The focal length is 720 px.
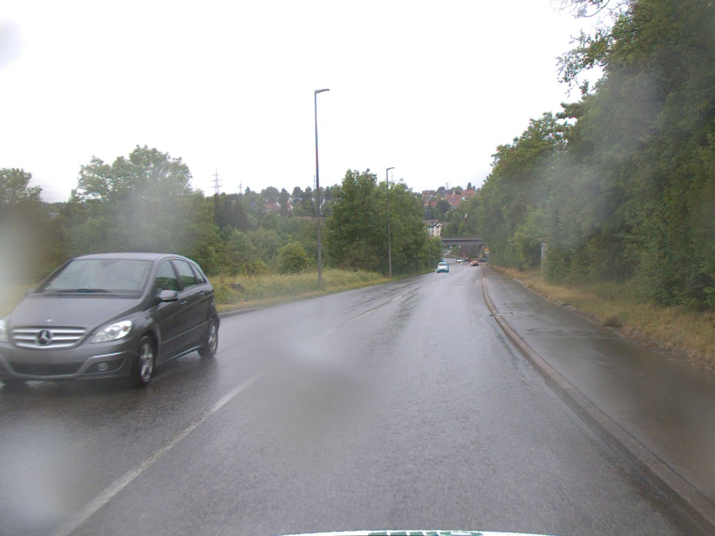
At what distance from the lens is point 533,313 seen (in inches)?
791

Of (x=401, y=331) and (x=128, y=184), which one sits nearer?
(x=401, y=331)

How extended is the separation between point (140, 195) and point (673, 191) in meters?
54.8

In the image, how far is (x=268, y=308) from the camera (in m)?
25.0

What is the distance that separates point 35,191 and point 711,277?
6727 centimetres

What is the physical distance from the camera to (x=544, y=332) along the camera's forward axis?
46.6 ft

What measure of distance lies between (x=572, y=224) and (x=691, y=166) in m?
14.1

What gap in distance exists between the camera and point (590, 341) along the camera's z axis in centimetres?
1297

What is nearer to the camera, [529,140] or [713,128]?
[713,128]

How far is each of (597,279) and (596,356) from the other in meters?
13.9

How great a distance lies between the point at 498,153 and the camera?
71331 mm

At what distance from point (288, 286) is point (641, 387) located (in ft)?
83.0

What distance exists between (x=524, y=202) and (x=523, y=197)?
2.04 m

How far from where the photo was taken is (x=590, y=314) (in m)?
18.4

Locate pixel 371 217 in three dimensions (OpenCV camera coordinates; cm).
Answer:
(131, -447, 6722)

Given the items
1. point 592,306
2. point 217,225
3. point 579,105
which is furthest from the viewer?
point 217,225

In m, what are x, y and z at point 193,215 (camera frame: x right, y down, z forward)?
(-13.89, -4.27, 61.98)

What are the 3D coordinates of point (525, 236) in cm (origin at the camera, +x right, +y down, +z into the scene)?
(1243, -226, 5300)

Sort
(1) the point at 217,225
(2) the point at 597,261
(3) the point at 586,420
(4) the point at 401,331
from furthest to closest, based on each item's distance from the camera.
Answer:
(1) the point at 217,225 → (2) the point at 597,261 → (4) the point at 401,331 → (3) the point at 586,420

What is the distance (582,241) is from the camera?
1002 inches

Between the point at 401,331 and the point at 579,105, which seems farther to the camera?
the point at 579,105

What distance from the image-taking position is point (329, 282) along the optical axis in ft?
138

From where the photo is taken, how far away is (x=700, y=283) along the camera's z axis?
40.7 ft
